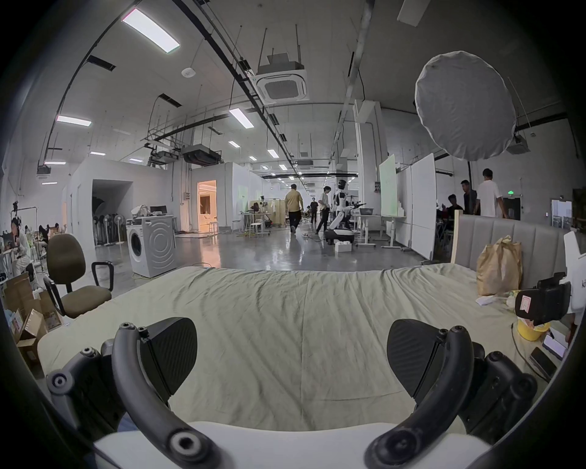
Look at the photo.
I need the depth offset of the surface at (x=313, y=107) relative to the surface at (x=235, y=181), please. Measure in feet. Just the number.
-4.6
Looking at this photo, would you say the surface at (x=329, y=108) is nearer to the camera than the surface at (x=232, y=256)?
No
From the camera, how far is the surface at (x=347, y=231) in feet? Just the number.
12.7
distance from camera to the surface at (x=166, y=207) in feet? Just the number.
19.5
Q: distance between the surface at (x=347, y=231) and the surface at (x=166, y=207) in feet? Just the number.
22.8
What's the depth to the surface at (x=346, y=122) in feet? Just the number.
18.6
